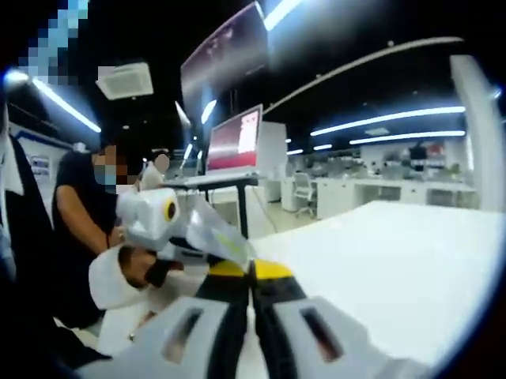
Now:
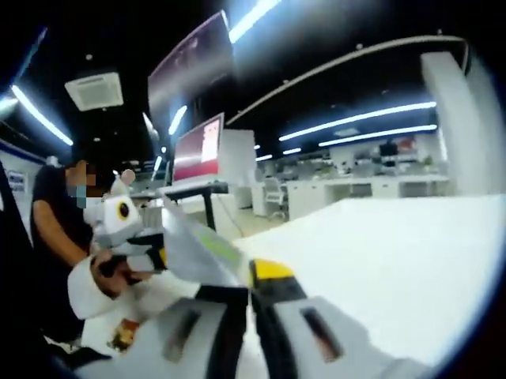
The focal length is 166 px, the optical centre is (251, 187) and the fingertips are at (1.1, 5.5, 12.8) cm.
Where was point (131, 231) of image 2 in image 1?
[173, 232]
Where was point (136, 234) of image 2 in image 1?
[175, 234]
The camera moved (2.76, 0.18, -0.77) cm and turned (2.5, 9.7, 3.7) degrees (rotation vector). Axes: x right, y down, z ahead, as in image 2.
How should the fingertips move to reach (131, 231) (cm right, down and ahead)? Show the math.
Same point in image 1: (173, 232)
Lens distortion: too large to triangulate
Estimated depth ≈ 18.9 cm
Right of the camera ≈ -17.5 cm
Down from the camera ≈ 6.5 cm
Offset = (right, down, depth) − fingertips = (-17.5, 6.5, 18.9) − (1.1, 5.5, 12.8) = (-18.6, 1.0, 6.1) cm
Would closing now pinch that exact spot? no
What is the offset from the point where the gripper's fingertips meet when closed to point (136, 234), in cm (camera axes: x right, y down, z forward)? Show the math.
Same point in image 1: (175, 234)
Lens distortion: too large to triangulate
Estimated depth ≈ 19.8 cm
Right of the camera ≈ -17.4 cm
Down from the camera ≈ 7.2 cm
Offset = (right, down, depth) − fingertips = (-17.4, 7.2, 19.8) − (1.1, 5.5, 12.8) = (-18.5, 1.7, 7.0) cm
Would closing now pinch that exact spot? no
